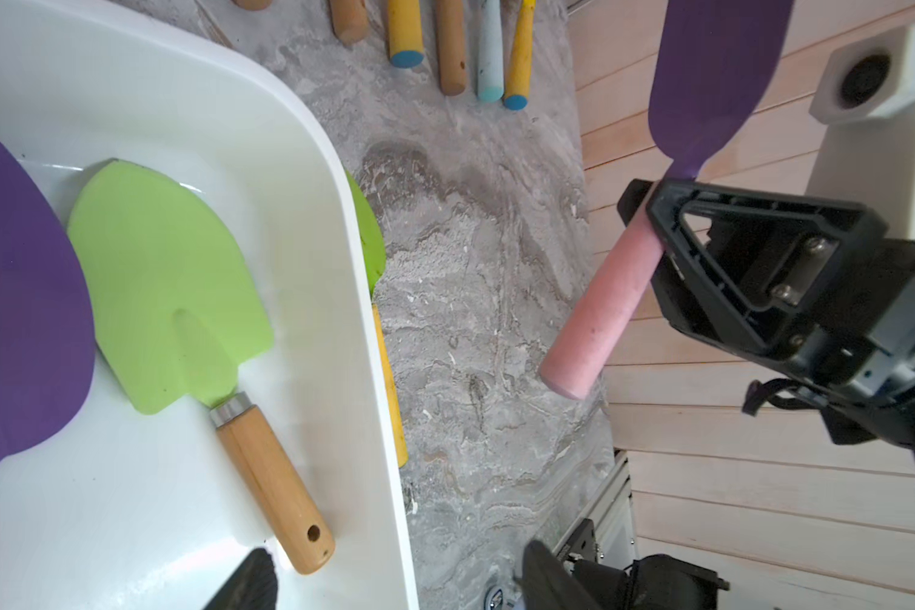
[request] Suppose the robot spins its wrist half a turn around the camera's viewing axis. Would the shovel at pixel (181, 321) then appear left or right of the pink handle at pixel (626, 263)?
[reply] right
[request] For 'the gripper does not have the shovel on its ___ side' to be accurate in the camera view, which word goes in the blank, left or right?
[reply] right
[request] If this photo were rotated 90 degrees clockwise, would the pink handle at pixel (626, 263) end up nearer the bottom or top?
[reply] bottom
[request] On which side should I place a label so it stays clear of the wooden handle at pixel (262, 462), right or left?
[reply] right
